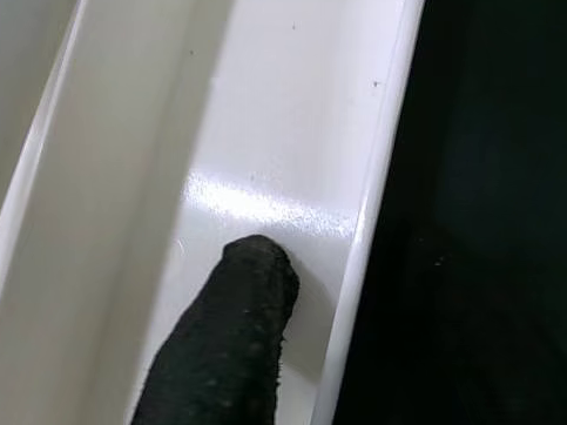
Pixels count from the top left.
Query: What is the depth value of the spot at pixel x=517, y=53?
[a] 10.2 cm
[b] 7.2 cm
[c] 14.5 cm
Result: [a]
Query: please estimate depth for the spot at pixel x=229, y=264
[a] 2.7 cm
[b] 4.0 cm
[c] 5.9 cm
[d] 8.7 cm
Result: [d]
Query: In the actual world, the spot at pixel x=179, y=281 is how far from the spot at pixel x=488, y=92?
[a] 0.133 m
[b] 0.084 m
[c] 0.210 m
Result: [b]
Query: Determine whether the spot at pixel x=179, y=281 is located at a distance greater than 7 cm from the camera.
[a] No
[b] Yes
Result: [b]
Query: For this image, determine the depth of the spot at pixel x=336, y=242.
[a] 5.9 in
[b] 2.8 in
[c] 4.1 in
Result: [c]
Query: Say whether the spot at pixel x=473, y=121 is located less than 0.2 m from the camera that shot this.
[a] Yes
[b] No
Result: [a]
